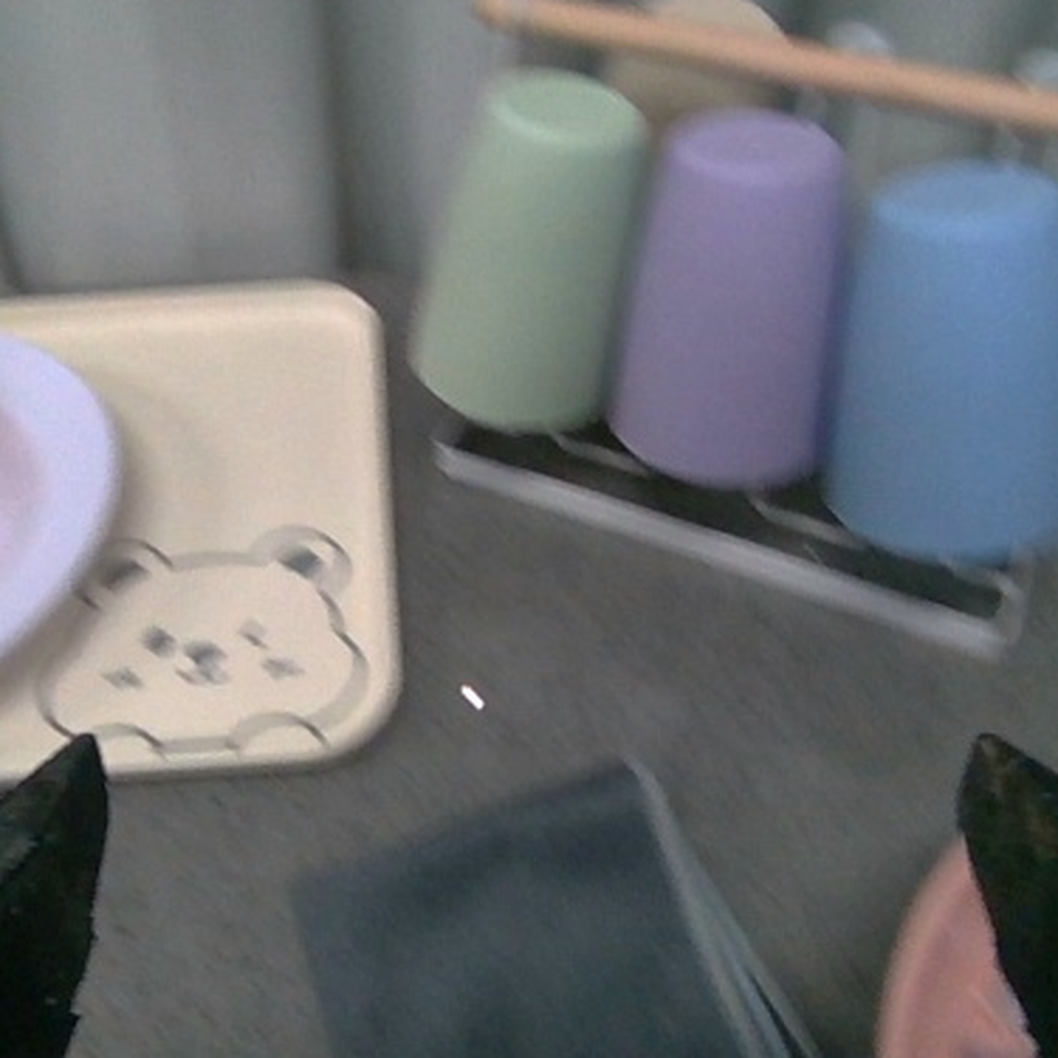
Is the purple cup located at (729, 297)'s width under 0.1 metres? Yes.
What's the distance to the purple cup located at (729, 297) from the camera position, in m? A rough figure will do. 0.35 metres.
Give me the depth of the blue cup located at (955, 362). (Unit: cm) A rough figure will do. 33 centimetres.
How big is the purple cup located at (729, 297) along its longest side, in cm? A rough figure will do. 12 centimetres.
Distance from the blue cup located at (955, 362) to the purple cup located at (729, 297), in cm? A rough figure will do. 7 centimetres.
